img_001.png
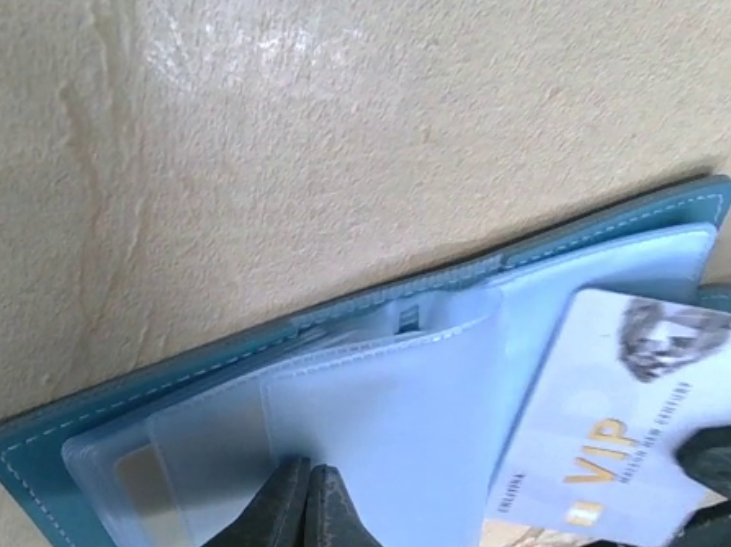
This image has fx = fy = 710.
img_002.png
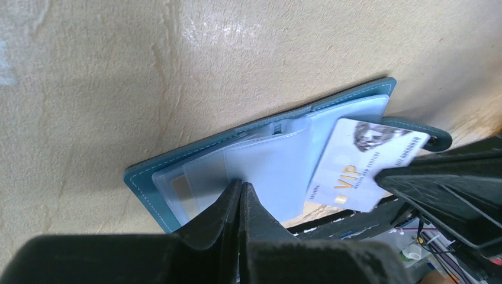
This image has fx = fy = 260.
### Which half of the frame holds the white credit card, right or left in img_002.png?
right

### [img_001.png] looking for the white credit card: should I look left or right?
right

